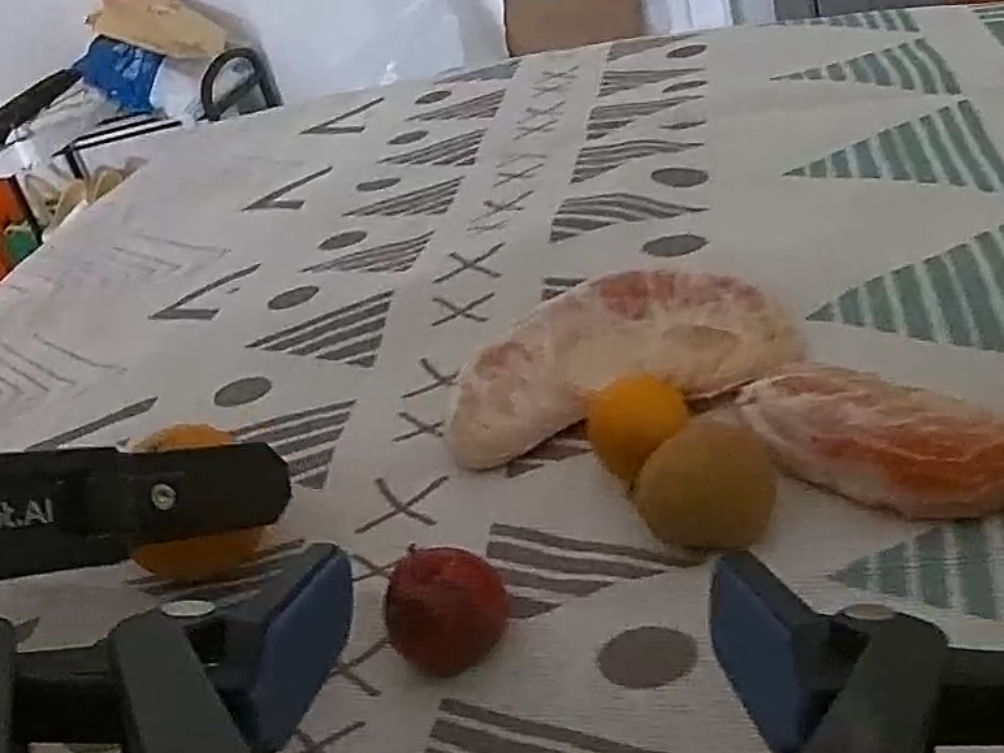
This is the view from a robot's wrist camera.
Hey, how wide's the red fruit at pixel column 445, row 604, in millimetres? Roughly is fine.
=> 24 millimetres
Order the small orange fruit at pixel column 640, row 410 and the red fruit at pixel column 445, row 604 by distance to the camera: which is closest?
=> the red fruit
